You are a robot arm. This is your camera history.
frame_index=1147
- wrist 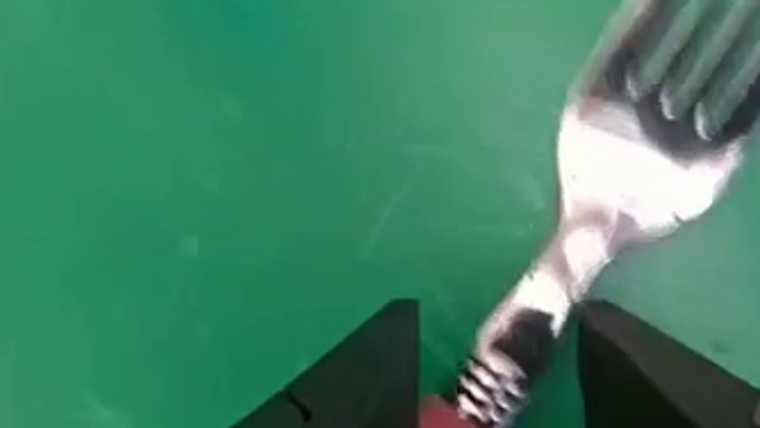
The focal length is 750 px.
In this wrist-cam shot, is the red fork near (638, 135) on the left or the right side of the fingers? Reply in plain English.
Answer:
To reach the red fork near (638, 135), the hand has to go right.
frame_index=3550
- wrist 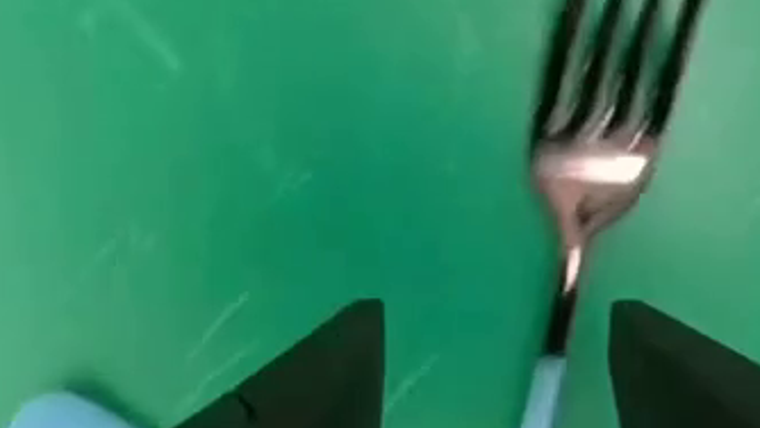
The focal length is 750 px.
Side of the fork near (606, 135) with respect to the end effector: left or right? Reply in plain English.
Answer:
Relative to my fingers, the fork near (606, 135) is on my right.
